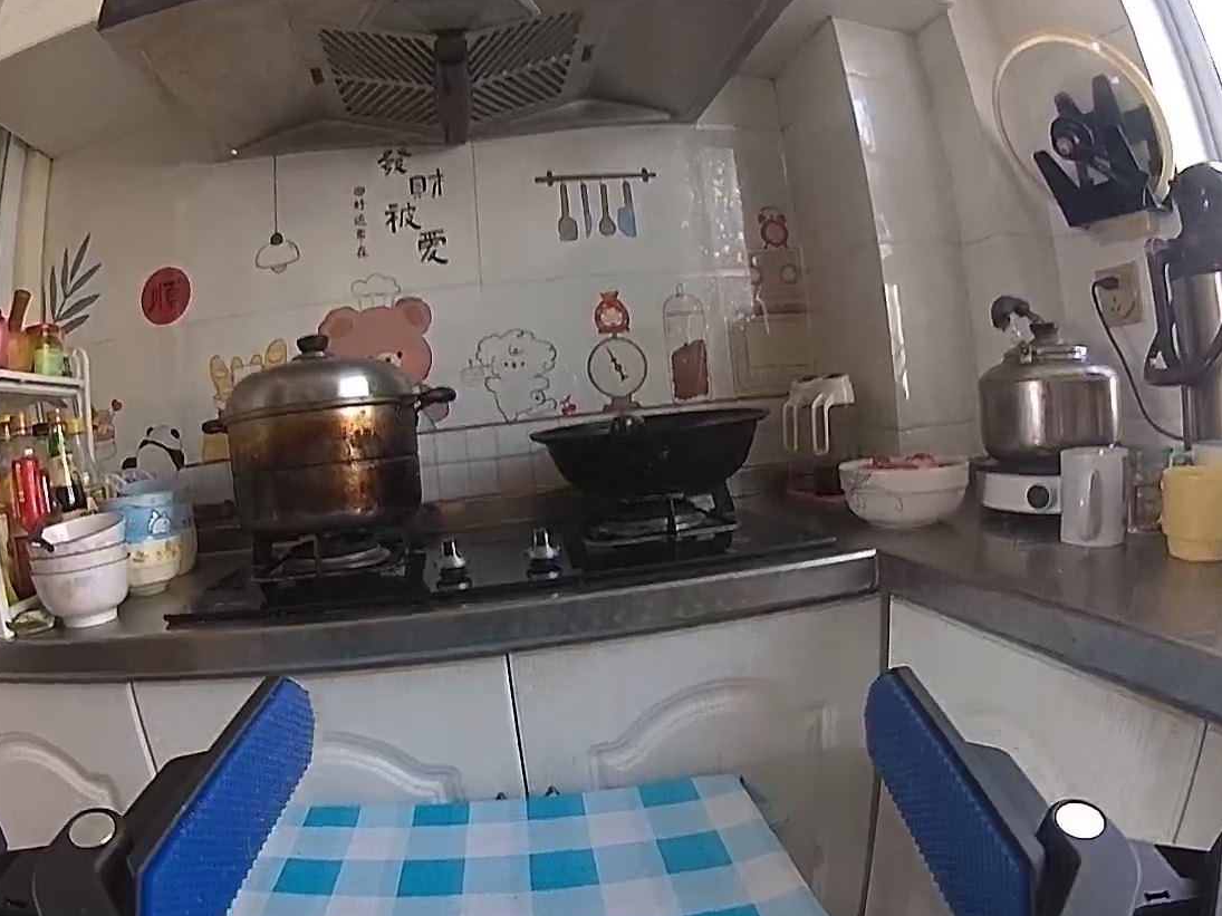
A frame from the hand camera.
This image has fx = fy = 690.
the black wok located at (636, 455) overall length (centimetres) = 25.0
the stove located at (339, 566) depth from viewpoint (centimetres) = 77.3
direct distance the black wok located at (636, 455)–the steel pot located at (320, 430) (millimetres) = 371
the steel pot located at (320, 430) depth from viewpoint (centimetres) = 74.8
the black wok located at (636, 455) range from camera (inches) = 31.8
